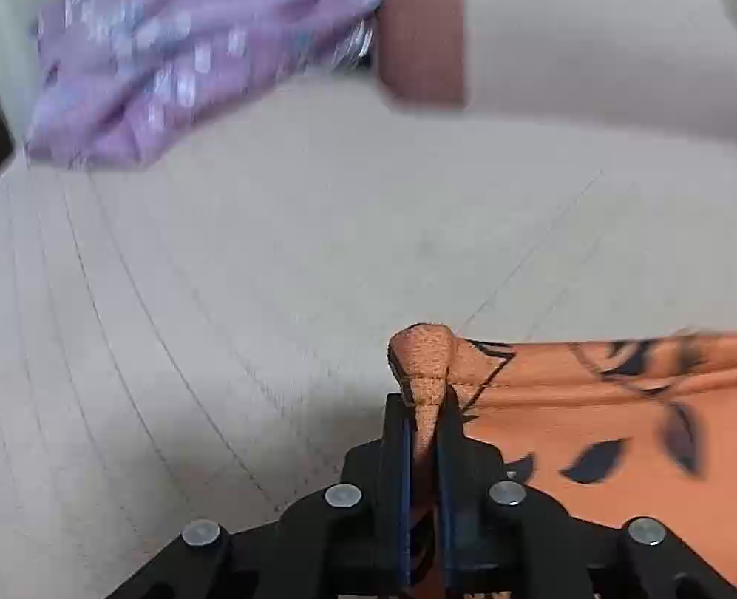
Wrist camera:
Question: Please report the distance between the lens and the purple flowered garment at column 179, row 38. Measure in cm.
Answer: Looks like 37.4 cm.

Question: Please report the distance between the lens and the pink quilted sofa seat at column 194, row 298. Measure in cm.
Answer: Looks like 26.0 cm.

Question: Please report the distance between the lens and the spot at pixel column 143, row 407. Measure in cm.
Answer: Looks like 20.8 cm.

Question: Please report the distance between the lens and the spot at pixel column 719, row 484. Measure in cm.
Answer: Looks like 12.1 cm.

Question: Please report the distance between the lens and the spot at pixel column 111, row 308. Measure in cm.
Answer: Looks like 25.6 cm.

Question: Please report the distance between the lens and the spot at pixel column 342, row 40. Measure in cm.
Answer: Looks like 46.2 cm.

